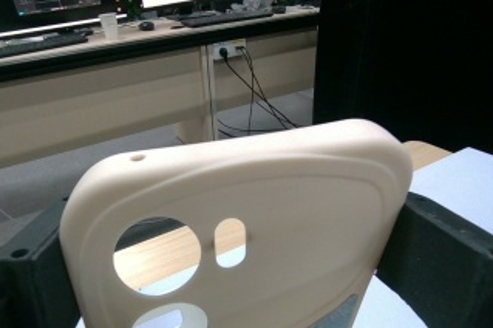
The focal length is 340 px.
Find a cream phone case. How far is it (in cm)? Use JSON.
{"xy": [309, 184], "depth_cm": 7.3}
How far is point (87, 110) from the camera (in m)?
1.452
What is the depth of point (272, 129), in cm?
226.1
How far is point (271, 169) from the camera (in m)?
0.069
